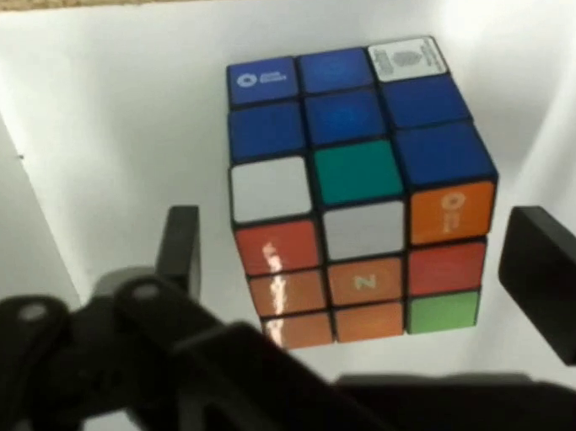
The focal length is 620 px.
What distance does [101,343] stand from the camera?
0.108m

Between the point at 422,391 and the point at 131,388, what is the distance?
54 mm

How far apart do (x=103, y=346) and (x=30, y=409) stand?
0.021 metres

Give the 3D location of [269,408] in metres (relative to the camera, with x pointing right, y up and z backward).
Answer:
(-0.002, -0.025, -0.079)

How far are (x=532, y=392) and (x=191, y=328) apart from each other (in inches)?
2.09

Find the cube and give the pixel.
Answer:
(352, 120)

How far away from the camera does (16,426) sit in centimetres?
8.0

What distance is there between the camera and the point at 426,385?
9.6 centimetres

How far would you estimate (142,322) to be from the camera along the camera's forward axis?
0.340 ft

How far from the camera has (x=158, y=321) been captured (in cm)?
10.4

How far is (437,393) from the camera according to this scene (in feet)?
0.306

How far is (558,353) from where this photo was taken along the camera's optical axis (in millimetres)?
144

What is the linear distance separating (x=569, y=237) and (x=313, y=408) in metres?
0.094

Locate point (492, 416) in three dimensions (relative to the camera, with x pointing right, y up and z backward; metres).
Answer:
(0.029, -0.028, -0.089)

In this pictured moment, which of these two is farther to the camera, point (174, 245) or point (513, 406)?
point (174, 245)

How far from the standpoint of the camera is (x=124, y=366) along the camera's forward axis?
111 millimetres

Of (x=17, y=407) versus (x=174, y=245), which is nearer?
(x=17, y=407)
